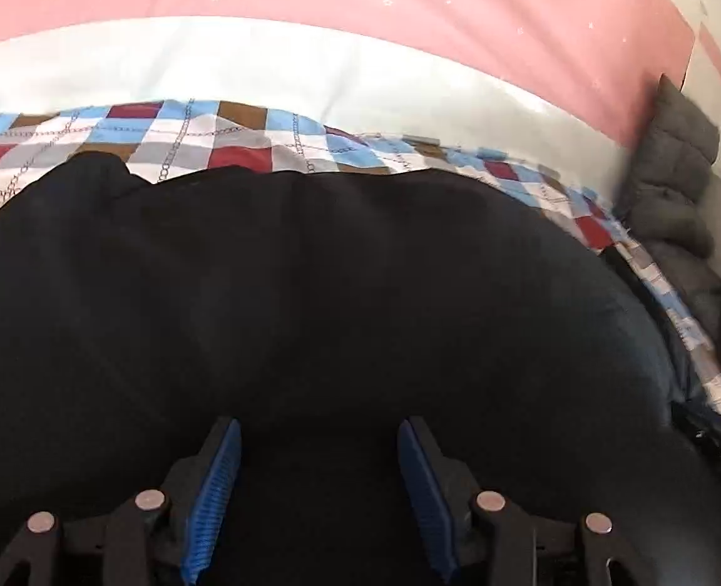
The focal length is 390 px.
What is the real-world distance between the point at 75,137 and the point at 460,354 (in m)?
0.46

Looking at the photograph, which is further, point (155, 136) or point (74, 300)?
point (155, 136)

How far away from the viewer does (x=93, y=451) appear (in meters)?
0.09

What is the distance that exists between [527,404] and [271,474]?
8.8 cm

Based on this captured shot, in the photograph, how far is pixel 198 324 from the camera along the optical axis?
0.410 ft

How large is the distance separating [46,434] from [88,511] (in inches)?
1.15

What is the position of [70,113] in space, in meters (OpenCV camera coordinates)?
(-0.379, -0.258, 0.369)

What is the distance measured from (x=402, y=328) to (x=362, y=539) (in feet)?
0.24

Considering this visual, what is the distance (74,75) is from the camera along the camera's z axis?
15.22 inches

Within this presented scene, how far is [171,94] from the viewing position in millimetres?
466

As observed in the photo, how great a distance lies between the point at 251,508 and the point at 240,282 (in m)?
0.08

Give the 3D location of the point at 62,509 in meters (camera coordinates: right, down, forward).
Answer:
(-0.085, 0.061, 0.072)

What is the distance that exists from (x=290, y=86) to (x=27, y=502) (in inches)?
22.99

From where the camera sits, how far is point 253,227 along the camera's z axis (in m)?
0.16

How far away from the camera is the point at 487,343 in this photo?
0.14 m

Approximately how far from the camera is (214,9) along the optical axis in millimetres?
408

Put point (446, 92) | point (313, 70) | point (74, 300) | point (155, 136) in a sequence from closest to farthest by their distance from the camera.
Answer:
point (74, 300)
point (155, 136)
point (313, 70)
point (446, 92)

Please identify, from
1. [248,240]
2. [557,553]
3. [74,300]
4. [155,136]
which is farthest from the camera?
[155,136]

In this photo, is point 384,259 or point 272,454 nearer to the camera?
point 272,454

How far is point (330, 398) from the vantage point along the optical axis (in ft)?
0.39

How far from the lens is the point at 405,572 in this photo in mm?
82

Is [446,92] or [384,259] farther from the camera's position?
[446,92]

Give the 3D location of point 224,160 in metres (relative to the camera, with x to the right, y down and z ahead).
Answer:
(-0.142, -0.145, 0.377)
